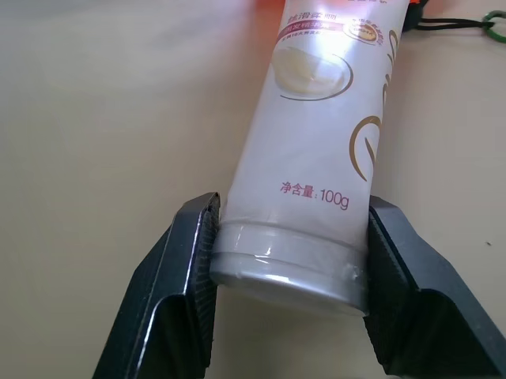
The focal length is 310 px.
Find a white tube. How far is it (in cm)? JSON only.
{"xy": [290, 246], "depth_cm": 7.0}
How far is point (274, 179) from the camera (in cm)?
8.0
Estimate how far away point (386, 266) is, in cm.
6.7
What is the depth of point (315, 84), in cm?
9.3
